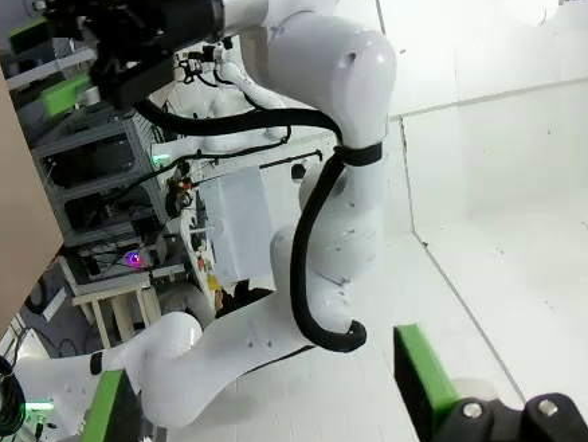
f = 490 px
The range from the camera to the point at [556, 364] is 254.4 cm.
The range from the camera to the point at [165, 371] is 79.6 cm.
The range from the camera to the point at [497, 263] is 356.7 cm.
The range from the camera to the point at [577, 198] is 403.9 cm.
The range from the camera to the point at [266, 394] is 293.1 cm.
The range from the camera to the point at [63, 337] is 240.4 cm.
